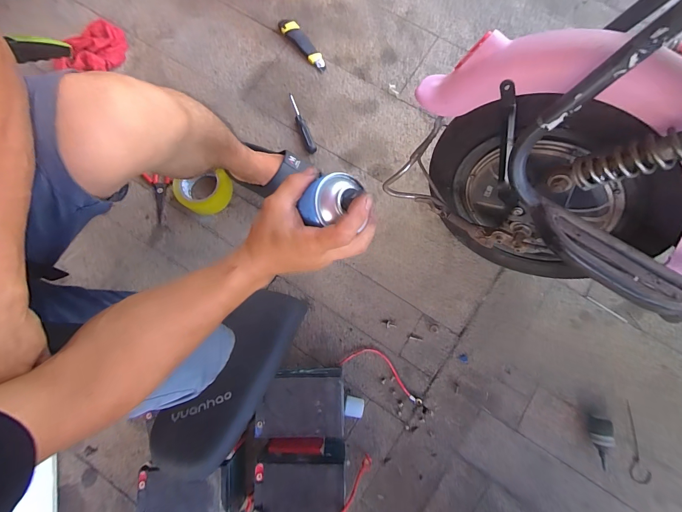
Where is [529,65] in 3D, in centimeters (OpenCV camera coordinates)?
(22.4, -22.6, 39.2)

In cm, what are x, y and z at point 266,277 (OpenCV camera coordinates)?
(-7.8, 2.3, 34.8)

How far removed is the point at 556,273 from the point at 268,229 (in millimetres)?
541

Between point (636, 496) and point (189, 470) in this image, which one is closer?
point (189, 470)

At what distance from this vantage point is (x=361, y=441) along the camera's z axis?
2.039 ft

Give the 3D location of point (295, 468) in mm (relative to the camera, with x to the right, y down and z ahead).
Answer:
(-72, 333, 519)

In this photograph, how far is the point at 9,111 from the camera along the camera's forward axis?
9.97 inches

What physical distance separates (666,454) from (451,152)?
2.155 feet

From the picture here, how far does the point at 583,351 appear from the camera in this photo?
0.64 metres

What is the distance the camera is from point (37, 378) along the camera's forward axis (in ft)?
0.90

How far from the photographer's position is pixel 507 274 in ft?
2.24

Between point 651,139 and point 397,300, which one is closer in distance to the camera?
point 651,139

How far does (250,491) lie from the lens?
0.62 metres

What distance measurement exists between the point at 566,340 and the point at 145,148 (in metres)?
0.76

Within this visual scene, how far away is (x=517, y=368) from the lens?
2.088ft

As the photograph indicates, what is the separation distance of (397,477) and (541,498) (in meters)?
0.25

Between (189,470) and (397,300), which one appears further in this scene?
(397,300)

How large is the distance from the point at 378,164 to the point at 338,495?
61.7 cm

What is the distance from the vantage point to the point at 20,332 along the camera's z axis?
27.5 cm

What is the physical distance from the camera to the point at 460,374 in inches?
24.76

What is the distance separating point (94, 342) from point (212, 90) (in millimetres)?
681

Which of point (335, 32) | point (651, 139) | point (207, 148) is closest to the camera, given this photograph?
point (651, 139)

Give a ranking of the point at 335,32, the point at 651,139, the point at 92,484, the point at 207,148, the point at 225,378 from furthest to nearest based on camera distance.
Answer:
the point at 335,32, the point at 92,484, the point at 225,378, the point at 207,148, the point at 651,139
